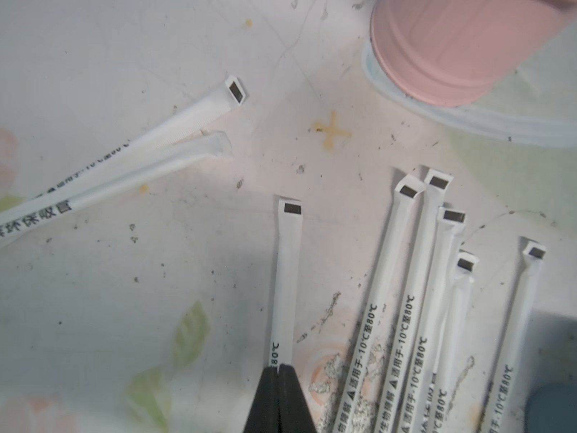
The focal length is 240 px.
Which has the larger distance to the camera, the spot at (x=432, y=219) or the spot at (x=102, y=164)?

The spot at (x=432, y=219)

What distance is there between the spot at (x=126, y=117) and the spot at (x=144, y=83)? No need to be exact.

0.02 metres

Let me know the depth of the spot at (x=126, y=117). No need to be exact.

0.13 metres

